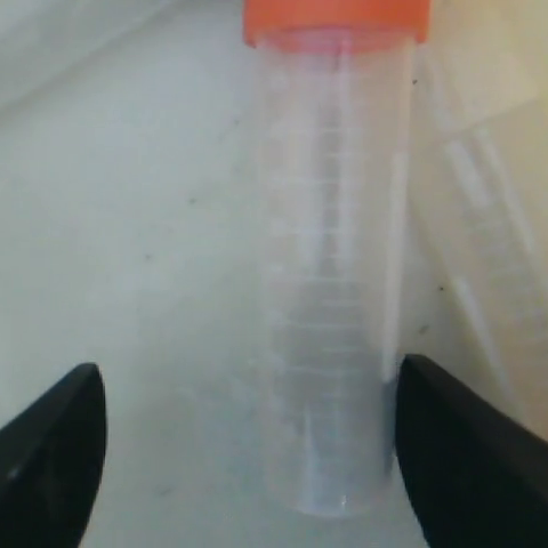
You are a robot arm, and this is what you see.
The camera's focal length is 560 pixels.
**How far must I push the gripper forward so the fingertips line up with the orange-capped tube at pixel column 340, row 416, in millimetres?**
About 5 millimetres

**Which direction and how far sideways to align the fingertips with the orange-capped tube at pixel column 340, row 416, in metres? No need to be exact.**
Right by 0.02 metres

